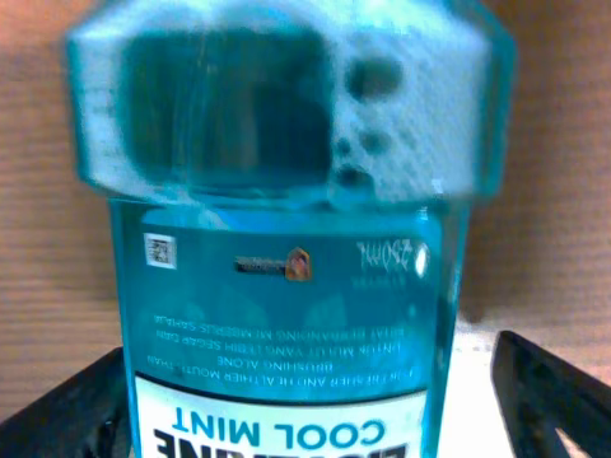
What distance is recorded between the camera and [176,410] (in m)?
0.079

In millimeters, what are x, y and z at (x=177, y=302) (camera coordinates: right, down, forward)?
(-23, 13, 73)

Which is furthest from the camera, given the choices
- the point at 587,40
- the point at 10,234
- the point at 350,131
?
the point at 10,234

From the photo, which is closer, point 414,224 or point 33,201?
point 414,224

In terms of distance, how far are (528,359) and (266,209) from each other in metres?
0.060

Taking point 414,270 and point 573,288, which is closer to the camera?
point 414,270

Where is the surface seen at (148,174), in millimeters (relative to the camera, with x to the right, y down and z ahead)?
(-26, -9, 69)

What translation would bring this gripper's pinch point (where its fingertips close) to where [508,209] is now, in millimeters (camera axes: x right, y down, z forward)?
(50, -39, 6)

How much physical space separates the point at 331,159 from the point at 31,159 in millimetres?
87

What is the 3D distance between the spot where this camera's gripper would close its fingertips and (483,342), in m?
0.049

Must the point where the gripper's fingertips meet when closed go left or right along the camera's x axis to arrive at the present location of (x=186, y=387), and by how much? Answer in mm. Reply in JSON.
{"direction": "left", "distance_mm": 22}

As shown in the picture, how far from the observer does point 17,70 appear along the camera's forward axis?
0.334 feet

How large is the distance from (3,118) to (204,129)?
0.074 meters

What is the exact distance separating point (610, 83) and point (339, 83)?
72mm

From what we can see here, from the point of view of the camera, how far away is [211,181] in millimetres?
67

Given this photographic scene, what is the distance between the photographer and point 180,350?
76mm

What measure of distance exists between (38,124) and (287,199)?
79 mm

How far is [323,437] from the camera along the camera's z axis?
0.076 m

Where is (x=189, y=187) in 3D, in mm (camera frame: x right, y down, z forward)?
(-19, -7, 68)

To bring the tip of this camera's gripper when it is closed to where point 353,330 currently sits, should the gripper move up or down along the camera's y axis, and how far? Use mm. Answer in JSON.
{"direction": "up", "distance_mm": 17}

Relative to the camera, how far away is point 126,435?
3.64 inches

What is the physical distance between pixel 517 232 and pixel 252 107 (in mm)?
74

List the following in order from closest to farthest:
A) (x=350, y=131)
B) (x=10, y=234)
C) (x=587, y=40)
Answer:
(x=350, y=131) → (x=587, y=40) → (x=10, y=234)

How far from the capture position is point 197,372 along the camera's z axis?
76 millimetres

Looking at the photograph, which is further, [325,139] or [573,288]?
[573,288]

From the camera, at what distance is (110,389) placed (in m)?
0.086

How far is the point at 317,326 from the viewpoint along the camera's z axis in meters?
0.071
